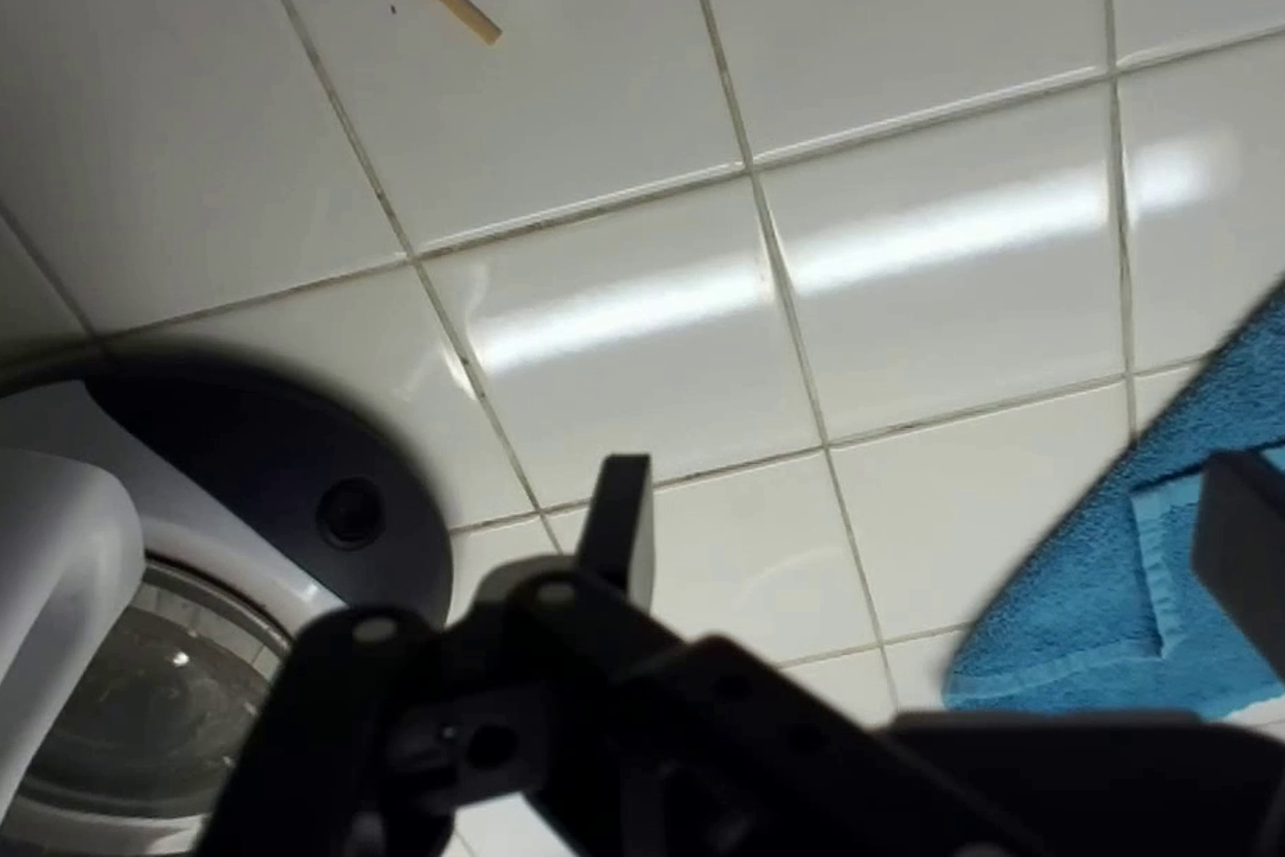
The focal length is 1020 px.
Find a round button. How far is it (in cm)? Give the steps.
Pixel: (351, 513)
Opposite edges: (350, 478), (350, 549)
Apparent size = 549 − 478 = 71 px
Real size ≈ 2.4 cm
Distance = focal length × real size / apparent size = 1020 × 2.4 / 71 = 34.5 cm
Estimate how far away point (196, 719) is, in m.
0.360
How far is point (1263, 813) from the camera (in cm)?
8.4
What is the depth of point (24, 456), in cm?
29.9
